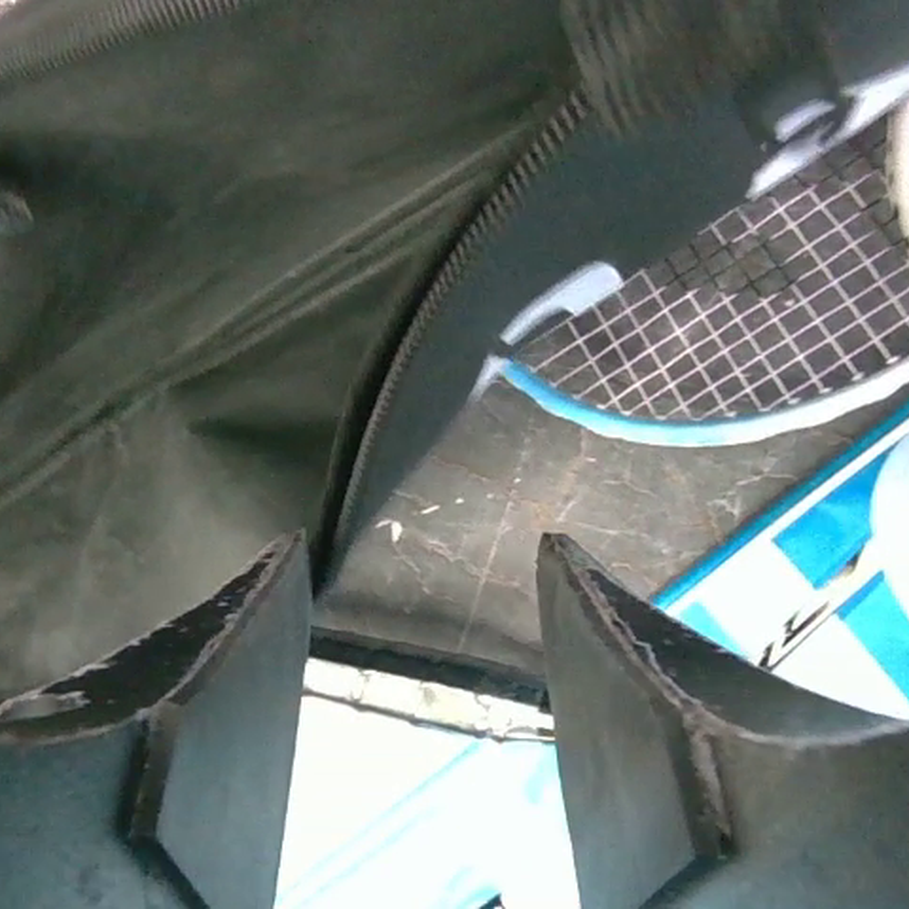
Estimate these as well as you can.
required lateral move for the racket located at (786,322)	right
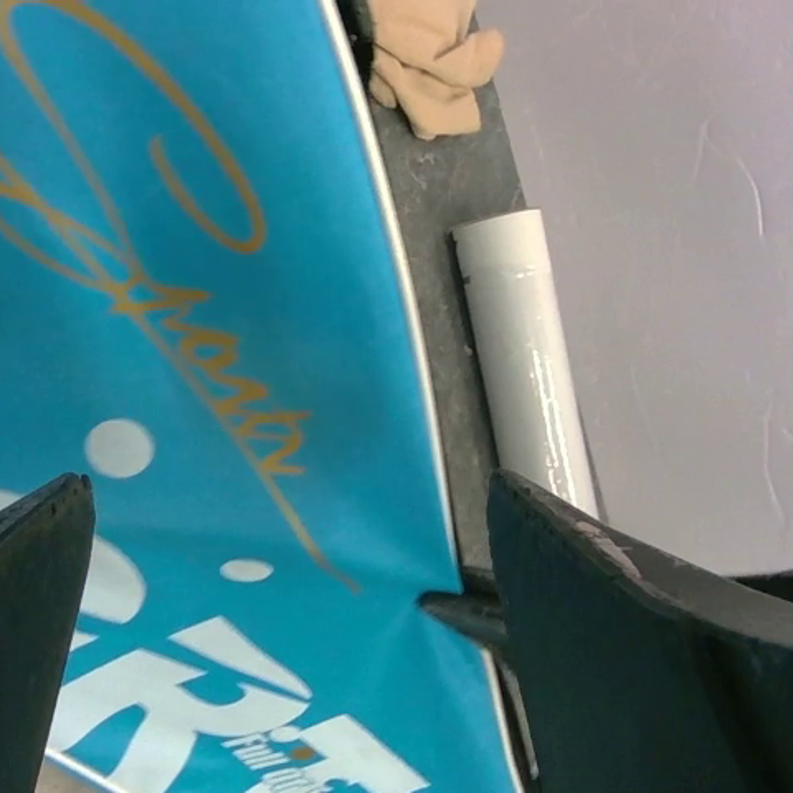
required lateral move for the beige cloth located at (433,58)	right
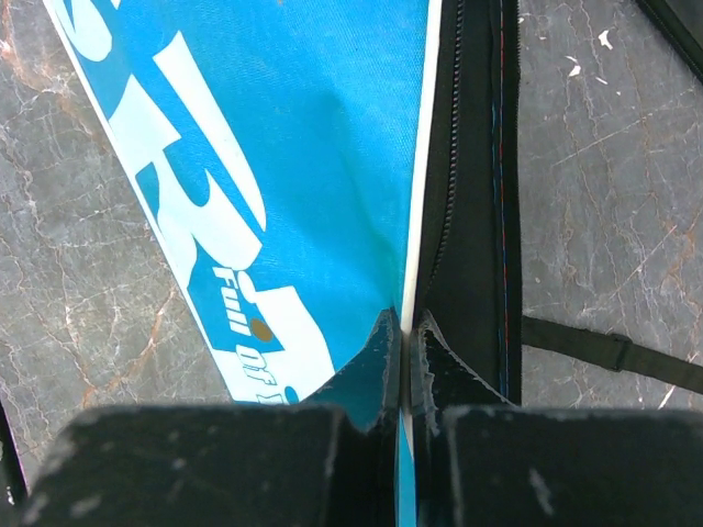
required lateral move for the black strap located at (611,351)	right
